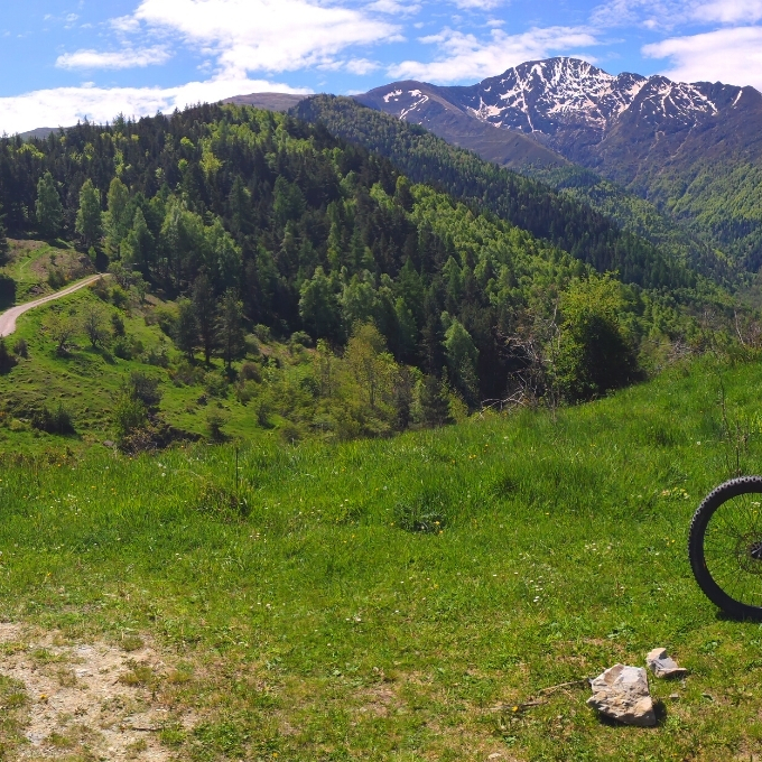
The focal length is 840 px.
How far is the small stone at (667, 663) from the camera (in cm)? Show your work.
Edge pixels: (652, 649), (680, 677)
Real size ≈ 29.7 cm
Size in pixels = √((680 - 652)² + (677 - 649)²) = 40 px
Depth = focal length × real size / size in pixels = 840 × 29.7 / 40 = 623.7 cm
